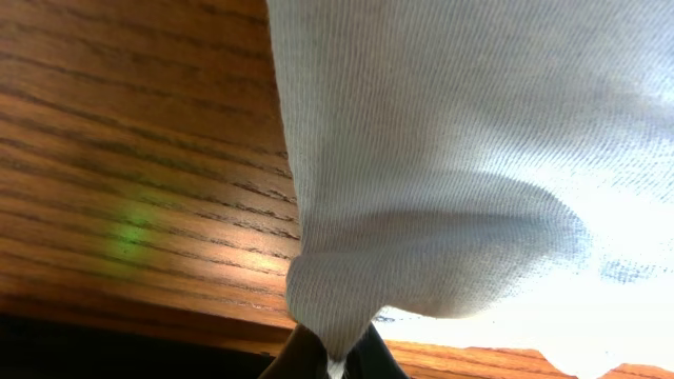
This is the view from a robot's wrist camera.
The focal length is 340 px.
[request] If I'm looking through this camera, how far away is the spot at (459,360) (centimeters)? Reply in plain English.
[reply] From the viewpoint of this photo, the spot at (459,360) is 12.5 centimeters away.
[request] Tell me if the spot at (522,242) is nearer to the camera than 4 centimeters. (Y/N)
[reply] N.
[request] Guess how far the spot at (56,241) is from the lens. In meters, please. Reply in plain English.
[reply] Looking through the camera, the spot at (56,241) is about 0.084 meters away.
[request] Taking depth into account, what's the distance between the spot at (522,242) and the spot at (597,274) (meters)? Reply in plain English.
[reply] Straight-line distance, the spot at (522,242) to the spot at (597,274): 0.028 meters.
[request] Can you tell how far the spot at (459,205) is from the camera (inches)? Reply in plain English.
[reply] The camera is separated from the spot at (459,205) by 3.0 inches.
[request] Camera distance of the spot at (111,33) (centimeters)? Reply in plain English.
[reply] From where the picture was taken, the spot at (111,33) is about 5.3 centimeters away.
